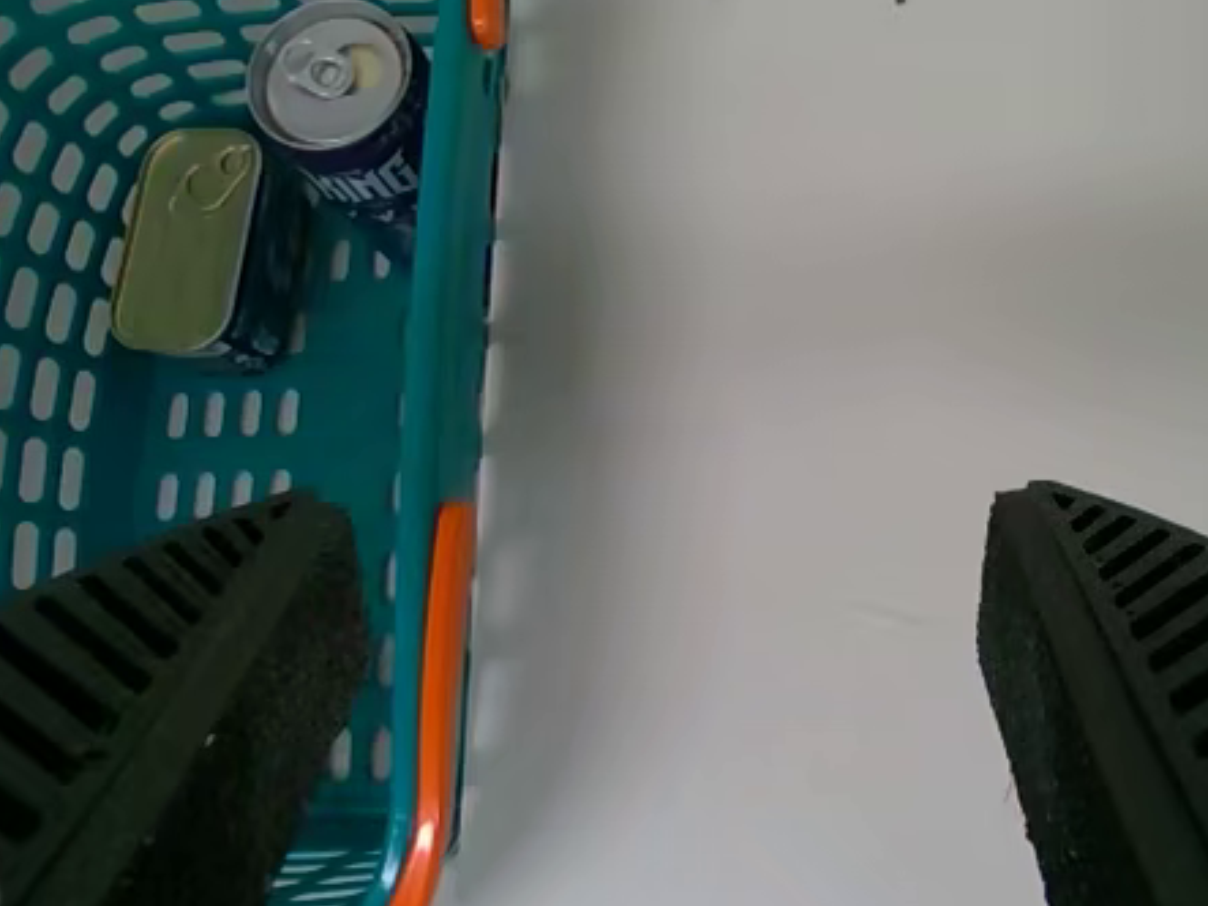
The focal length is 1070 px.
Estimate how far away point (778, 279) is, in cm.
31.9
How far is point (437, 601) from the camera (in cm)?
24.0
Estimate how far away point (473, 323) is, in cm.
28.0
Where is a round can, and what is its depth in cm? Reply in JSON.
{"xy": [336, 75], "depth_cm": 33.6}
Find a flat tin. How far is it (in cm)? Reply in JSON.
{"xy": [186, 246], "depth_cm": 44.5}
